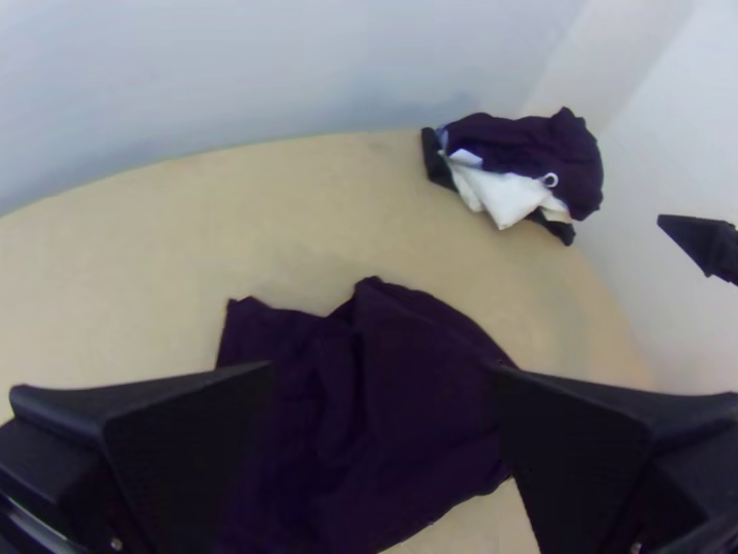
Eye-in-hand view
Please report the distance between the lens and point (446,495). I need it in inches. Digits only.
11.5
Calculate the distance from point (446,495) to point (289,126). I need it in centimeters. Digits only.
57.5
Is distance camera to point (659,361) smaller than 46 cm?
no
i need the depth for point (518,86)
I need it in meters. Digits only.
0.788
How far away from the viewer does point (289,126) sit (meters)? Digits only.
0.553
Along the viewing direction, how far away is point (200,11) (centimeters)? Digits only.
30.5
